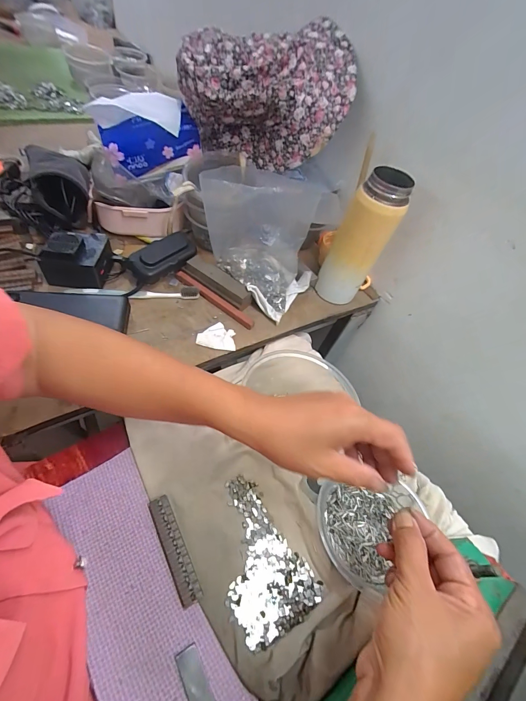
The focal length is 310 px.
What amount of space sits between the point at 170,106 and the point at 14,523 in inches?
21.22

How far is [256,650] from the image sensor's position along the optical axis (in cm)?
27.0

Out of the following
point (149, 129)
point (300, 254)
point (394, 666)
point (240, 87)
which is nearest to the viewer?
point (394, 666)

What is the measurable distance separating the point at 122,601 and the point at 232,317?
0.35m

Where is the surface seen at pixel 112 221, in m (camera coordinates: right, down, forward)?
(-0.248, -0.210, 0.494)

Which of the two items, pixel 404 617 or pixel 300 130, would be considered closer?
pixel 404 617

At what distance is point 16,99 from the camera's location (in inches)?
28.50

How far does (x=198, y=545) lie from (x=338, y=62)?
0.64m

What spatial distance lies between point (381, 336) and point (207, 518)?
1.413 feet

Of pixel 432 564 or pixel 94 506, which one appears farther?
pixel 94 506

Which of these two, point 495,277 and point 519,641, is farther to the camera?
point 495,277

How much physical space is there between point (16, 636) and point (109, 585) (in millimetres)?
116

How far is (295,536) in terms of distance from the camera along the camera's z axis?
0.33 m

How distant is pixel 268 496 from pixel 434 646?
0.19 meters

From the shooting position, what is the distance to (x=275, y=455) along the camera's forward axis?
228 mm

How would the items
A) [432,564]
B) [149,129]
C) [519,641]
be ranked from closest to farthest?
[432,564], [519,641], [149,129]

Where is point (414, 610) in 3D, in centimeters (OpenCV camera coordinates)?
(9.5, 16.5, 20.0)

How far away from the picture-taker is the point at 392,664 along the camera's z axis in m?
0.19

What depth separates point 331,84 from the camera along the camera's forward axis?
1.424 feet

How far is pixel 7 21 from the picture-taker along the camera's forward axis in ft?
3.35

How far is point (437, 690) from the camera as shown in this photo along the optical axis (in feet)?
0.58

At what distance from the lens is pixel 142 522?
0.32 metres

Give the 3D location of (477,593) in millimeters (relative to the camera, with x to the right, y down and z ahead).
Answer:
(141, 162, 213)
